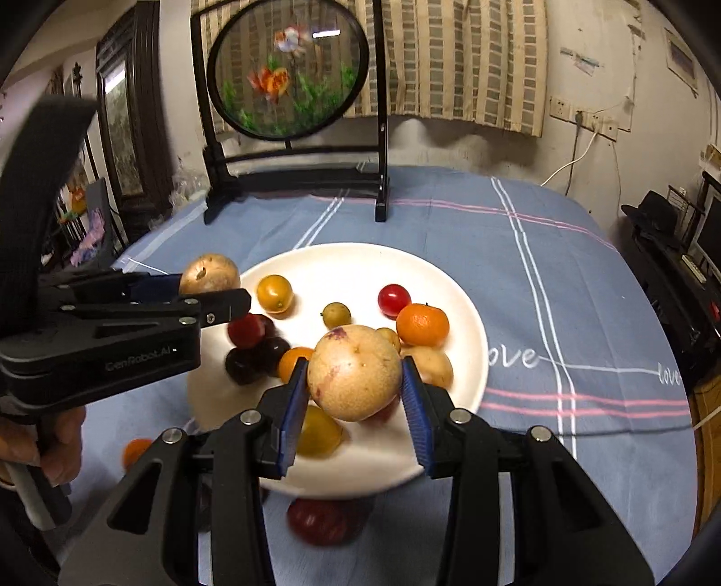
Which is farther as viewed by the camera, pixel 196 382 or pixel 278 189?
pixel 278 189

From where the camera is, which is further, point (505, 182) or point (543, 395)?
point (505, 182)

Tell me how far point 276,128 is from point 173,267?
29.6 centimetres

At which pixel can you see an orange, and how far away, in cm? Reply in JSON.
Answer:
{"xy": [422, 325], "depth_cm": 20.9}

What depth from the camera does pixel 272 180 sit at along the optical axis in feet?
1.60

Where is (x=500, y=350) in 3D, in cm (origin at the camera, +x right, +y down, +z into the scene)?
(13.0, 5.0, 22.5)

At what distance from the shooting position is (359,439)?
7.07 inches

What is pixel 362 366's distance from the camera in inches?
3.95

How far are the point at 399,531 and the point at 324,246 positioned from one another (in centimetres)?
28.5

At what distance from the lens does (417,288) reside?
0.903 ft

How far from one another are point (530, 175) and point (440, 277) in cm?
96.5

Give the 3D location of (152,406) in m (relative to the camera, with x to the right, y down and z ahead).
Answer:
(-0.196, 0.108, 0.197)

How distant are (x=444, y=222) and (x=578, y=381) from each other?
29.3 centimetres

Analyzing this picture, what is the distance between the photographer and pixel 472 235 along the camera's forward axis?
36.3 cm

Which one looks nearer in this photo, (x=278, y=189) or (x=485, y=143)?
(x=278, y=189)

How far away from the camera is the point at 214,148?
1.481 ft

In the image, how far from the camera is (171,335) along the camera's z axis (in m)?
0.08

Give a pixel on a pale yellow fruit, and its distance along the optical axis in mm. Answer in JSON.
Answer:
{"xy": [355, 371], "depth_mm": 99}

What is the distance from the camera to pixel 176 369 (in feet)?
0.27
